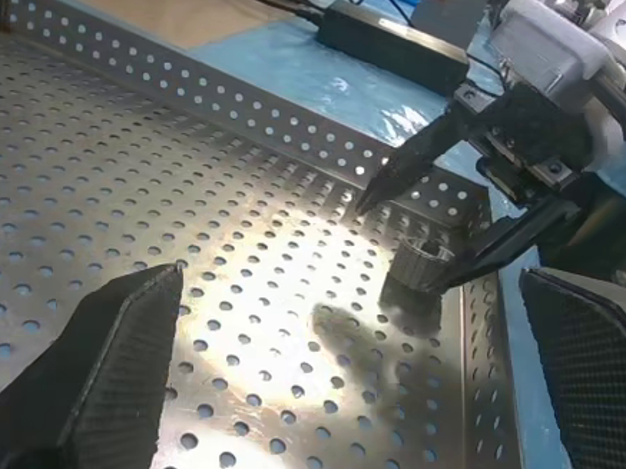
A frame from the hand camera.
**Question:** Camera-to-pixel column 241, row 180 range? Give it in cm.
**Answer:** 35.7 cm

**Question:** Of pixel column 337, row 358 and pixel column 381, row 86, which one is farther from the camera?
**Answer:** Pixel column 381, row 86

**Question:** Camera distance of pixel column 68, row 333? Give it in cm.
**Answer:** 7.4 cm

